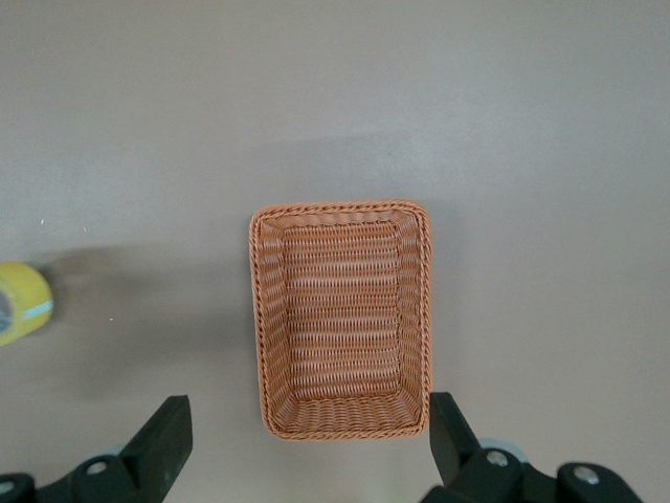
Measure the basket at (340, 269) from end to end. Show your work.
True size: about 32.9 cm
Edges: (338, 204), (347, 438)
Apparent size = sqrt((347 - 338)^2 + (438 - 204)^2) = 234 px
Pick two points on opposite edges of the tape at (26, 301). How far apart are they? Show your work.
True size: about 9.8 cm
Edges: (26, 265), (26, 333)
Apparent size = 333 - 265 = 68 px
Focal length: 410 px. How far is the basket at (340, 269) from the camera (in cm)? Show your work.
Depth = focal length * true size / apparent size = 410 * 32.9 / 234 = 57.6 cm
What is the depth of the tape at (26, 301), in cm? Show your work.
Depth = focal length * true size / apparent size = 410 * 9.8 / 68 = 59.1 cm
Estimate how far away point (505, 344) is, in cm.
61.5
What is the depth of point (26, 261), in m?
0.627
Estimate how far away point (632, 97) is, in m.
0.557
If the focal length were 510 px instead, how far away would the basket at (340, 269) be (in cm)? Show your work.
Depth = focal length * true size / apparent size = 510 * 32.9 / 234 = 71.7 cm
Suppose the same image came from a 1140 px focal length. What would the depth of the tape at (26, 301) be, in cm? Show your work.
Depth = focal length * true size / apparent size = 1140 * 9.8 / 68 = 164.3 cm
